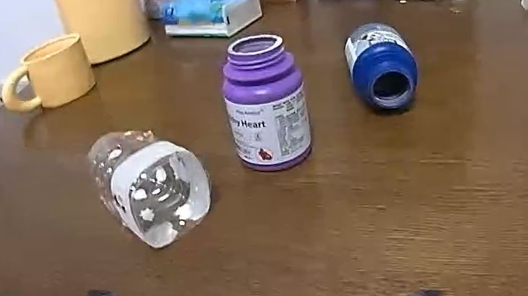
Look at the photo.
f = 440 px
**Question:** If a marble started at the yellow mug and rolled straight toward the left edge of the photo, would it cross the photo's centre line?
**Answer:** No.

**Question:** If I drag the yellow mug straight away from the blue bottle seen at (380, 61), which way does it move in the image, right or left?
**Answer:** Left.

**Question:** Someone meant to say 'the left one' of the blue bottle seen at (380, 61) and the purple bottle seen at (264, 94), as the camera sees them, but said 'the right one' by mistake. Which did they intend, the purple bottle seen at (264, 94) or the blue bottle seen at (380, 61)?
**Answer:** The purple bottle.

